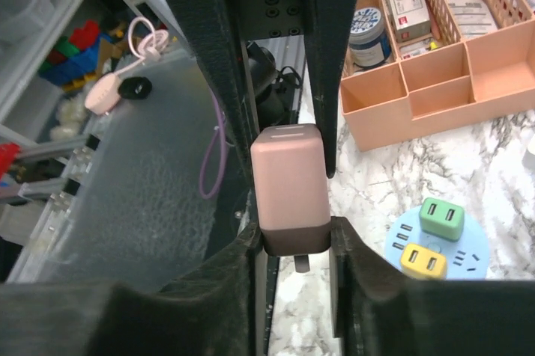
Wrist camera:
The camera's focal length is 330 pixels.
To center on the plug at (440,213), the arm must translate right.
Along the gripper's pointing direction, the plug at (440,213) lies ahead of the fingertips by 0.098 m.
